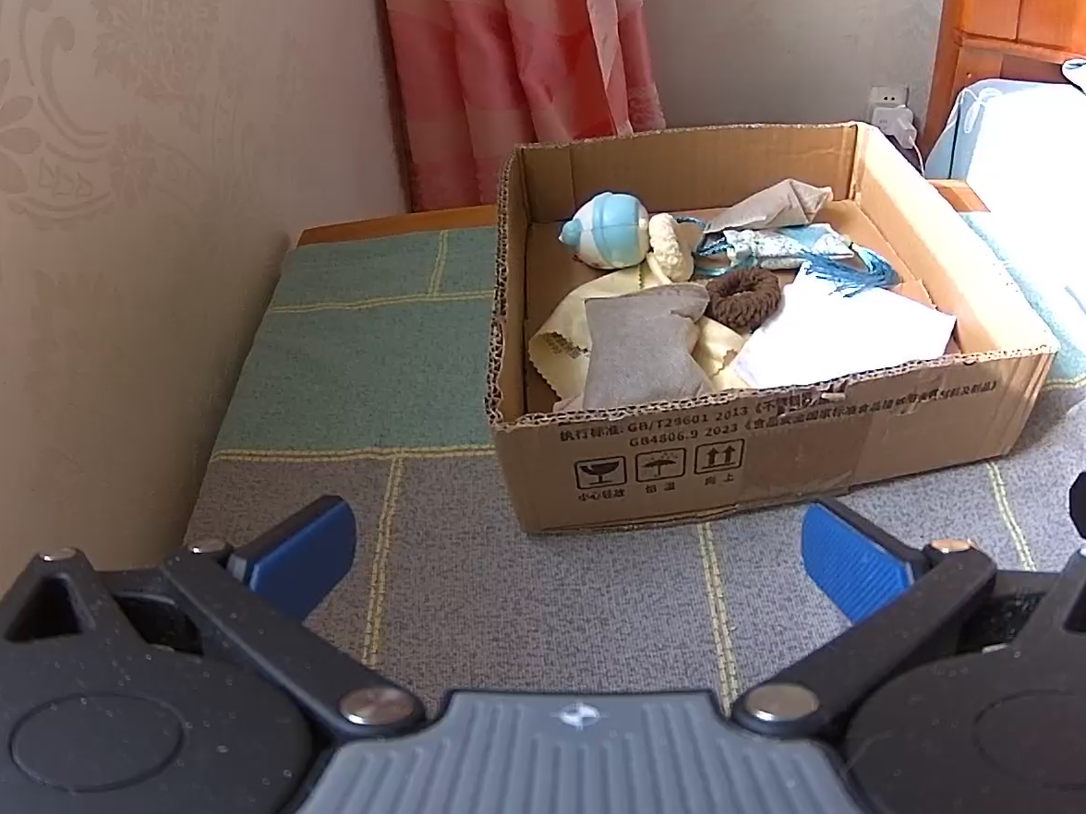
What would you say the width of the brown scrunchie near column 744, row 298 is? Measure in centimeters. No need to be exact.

4 centimeters

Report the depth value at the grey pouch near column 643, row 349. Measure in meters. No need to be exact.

0.33 meters

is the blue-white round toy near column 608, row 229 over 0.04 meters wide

yes

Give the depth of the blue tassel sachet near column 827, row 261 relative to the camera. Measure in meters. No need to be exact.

0.38 meters

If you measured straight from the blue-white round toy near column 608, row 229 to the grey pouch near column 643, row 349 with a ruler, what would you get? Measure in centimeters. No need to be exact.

9 centimeters

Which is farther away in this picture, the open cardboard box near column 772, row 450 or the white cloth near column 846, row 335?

the white cloth

